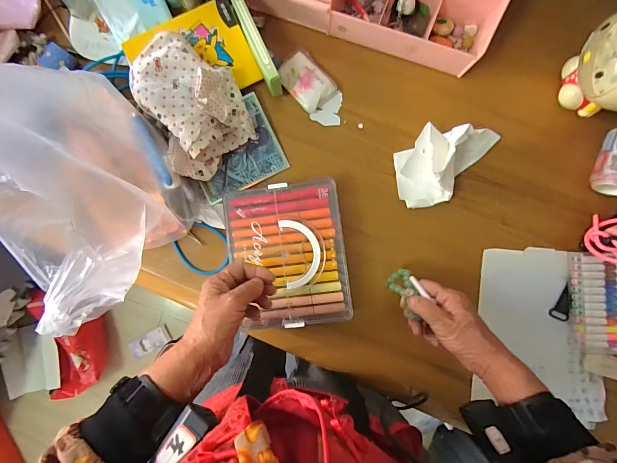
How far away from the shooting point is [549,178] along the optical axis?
566 mm

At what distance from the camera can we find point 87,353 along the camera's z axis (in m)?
1.132

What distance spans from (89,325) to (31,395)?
0.453m

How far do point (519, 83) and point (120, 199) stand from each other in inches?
24.32

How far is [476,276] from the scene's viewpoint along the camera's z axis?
55.3cm

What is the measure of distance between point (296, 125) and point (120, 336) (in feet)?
3.902

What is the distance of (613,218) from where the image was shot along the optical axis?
0.535 metres

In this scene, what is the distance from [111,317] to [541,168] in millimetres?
1424

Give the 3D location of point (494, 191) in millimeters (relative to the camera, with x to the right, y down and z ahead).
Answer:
(276, -61, 559)

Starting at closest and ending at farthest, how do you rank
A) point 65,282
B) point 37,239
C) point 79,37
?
point 65,282
point 37,239
point 79,37

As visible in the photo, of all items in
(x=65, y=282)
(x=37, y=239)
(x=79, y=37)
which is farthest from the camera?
(x=79, y=37)

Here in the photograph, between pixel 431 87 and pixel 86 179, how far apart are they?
51.5 cm

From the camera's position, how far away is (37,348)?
4.059ft

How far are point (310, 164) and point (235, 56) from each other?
20.0 centimetres

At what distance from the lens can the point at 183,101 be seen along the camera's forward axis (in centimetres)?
46.0

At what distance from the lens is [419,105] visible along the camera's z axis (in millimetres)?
553

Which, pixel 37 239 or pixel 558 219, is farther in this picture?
pixel 558 219

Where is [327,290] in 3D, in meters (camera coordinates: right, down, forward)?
(0.024, 0.085, 0.501)

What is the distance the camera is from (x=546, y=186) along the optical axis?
56.5 centimetres

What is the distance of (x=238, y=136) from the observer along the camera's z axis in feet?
1.737

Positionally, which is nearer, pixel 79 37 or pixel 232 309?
pixel 232 309

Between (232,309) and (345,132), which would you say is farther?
(345,132)

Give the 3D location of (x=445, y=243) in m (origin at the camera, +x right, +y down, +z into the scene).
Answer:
(0.204, 0.019, 0.554)
